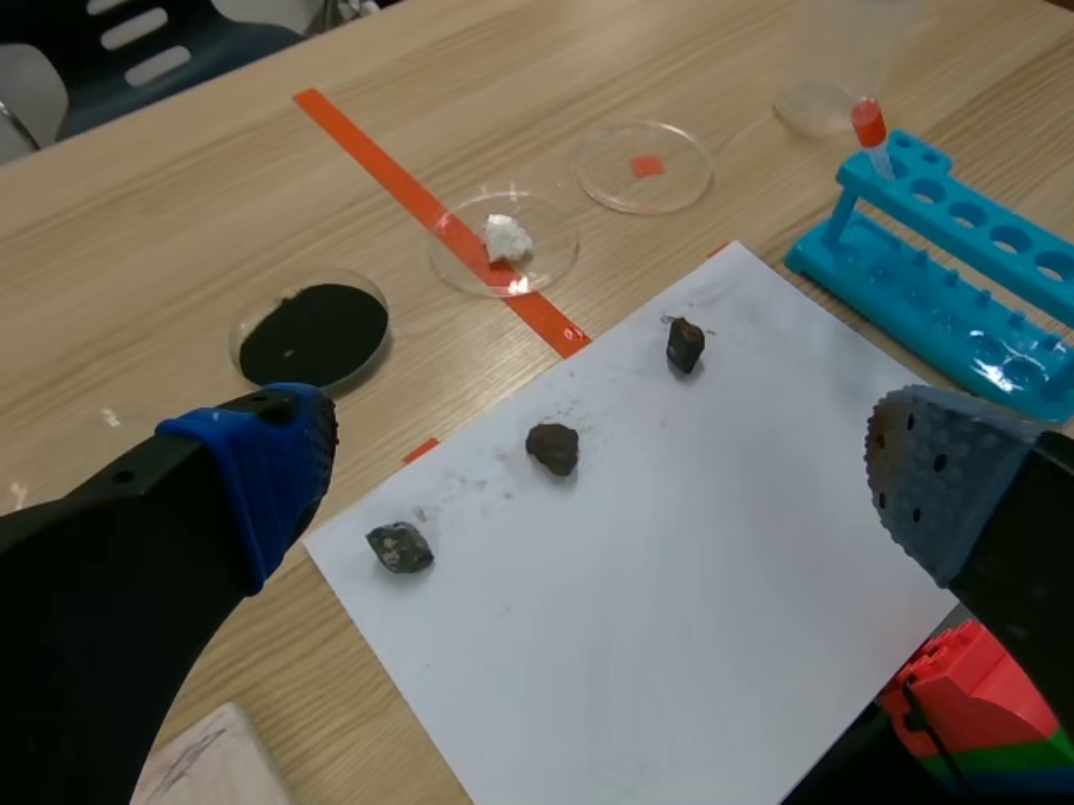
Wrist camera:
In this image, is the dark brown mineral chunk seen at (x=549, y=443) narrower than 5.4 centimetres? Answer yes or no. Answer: yes
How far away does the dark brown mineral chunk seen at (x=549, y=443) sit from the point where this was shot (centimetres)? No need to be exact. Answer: 31 centimetres
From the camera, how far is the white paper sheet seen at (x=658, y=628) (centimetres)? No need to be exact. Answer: 28 centimetres
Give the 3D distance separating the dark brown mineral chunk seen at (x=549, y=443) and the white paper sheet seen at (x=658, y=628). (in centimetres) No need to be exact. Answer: 10 centimetres
